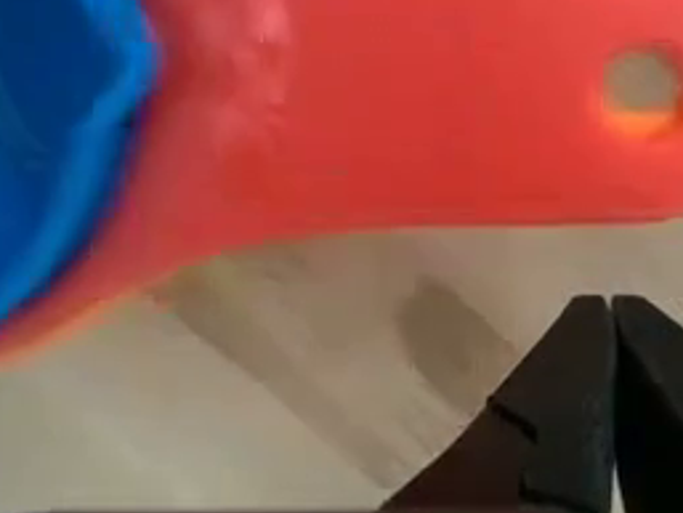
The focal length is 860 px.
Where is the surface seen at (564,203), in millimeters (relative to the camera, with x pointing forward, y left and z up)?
(93, -25, 6)

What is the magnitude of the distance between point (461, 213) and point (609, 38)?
2.5cm

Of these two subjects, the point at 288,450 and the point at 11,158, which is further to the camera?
the point at 288,450

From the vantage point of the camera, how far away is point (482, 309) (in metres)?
0.15

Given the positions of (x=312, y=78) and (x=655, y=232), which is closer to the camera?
(x=312, y=78)

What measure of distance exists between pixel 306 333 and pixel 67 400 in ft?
0.18

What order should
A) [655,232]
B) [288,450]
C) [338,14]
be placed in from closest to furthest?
[338,14] < [655,232] < [288,450]

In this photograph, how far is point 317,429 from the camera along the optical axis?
0.548 feet

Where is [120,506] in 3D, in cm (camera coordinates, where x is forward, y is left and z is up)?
(19.0, 4.2, -4.9)

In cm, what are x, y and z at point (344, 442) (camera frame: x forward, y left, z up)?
(16.5, -0.1, -3.4)

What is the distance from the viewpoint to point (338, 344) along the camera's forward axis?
16.1cm

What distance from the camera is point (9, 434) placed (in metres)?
0.20

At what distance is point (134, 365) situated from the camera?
0.594ft

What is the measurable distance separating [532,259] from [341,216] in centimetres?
5.5

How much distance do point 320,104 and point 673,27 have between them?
0.04m

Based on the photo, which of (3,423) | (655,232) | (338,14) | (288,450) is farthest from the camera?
(3,423)

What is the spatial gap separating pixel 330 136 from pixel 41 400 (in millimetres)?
120

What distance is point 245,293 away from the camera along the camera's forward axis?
167 millimetres

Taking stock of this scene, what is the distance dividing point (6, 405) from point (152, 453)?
3.4cm

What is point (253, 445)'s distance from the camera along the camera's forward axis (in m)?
0.17

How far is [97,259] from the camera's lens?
108mm

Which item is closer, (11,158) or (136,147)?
(136,147)

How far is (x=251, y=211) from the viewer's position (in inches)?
3.95
